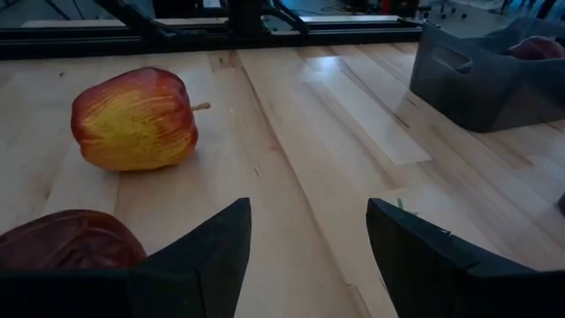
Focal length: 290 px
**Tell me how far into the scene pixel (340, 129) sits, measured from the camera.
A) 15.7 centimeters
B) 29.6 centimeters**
B

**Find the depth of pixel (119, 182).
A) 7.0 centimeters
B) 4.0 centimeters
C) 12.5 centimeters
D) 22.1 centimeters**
D

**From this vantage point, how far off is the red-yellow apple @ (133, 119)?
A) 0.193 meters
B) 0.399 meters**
A

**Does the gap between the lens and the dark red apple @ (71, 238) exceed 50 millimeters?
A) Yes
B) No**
A

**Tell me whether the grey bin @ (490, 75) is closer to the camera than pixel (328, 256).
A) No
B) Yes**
A

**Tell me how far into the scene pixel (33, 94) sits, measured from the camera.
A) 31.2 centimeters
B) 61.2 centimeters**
A

